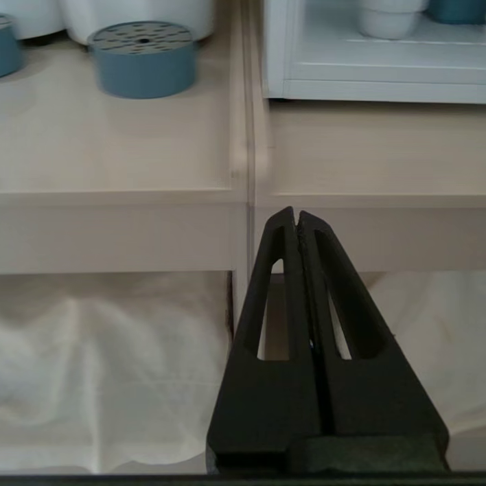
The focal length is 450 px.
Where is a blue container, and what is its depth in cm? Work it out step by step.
Position in the image: (143, 51)
Edge pixels: (95, 66), (195, 53)
Apparent span = sqrt((195 - 95)^2 + (66 - 53)^2) = 101 px
Actual span: about 11.0 cm
Depth = focal length * actual span / apparent span = 450 * 11.0 / 101 = 49.0 cm
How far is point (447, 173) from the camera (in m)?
0.39
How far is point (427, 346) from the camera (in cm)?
66.9
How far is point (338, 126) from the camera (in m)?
0.45
